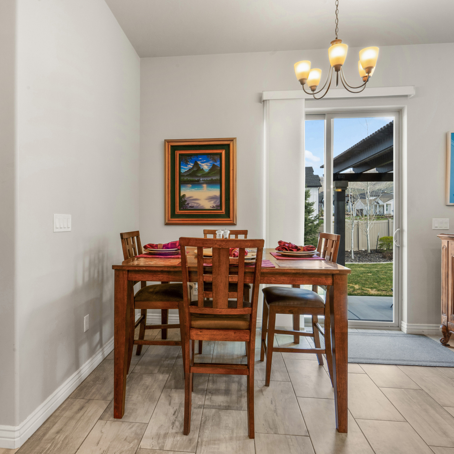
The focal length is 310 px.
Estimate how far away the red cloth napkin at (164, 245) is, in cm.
222.9
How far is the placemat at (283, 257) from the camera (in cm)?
217.0
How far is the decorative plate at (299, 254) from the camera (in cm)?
214.5
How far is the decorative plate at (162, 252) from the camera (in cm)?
213.7
